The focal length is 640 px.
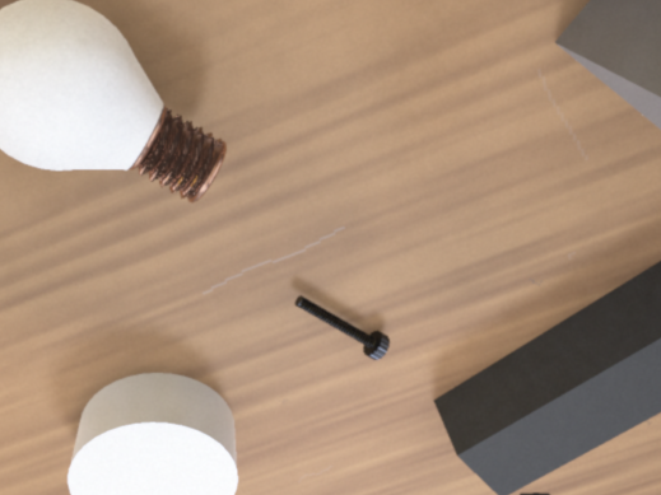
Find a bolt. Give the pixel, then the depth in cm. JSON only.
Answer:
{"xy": [369, 341], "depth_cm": 16.4}

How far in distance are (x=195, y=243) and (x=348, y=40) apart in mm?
56

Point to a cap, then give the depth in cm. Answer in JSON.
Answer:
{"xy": [156, 451], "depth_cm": 15.4}

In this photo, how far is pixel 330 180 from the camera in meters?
0.144

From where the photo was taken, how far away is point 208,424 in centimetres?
15.7

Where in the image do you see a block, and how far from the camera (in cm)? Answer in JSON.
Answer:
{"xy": [591, 378], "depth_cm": 16.1}

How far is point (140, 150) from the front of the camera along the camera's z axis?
0.111 m

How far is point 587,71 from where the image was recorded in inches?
5.58

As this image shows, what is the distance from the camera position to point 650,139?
0.501 feet

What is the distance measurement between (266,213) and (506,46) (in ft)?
0.199

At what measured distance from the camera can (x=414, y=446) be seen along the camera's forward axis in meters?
0.194

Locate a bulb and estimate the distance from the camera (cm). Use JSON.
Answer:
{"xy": [79, 98], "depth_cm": 9.8}

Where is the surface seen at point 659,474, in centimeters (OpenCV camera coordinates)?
(10.5, 7.3, 21.8)

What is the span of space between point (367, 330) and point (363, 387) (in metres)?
0.020

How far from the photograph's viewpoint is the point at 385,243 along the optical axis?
155 millimetres

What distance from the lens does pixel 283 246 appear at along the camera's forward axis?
0.151 meters

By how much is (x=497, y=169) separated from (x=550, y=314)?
4.8 centimetres

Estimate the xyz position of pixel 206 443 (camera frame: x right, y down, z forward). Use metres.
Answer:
(-0.030, 0.048, 0.155)
